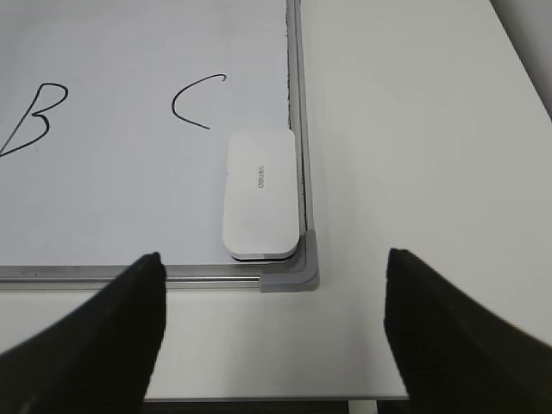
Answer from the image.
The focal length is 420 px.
- Tell me the distance between the table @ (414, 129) and the eraser @ (260, 194).
A: 18.5 centimeters B: 39.2 centimeters
- A
- Is the eraser small enough across to fit a 10 centimeters opening?
A: Yes B: No
- A
- Please tell me whether the eraser or the table is farther from the camera.
A: the table B: the eraser
- A
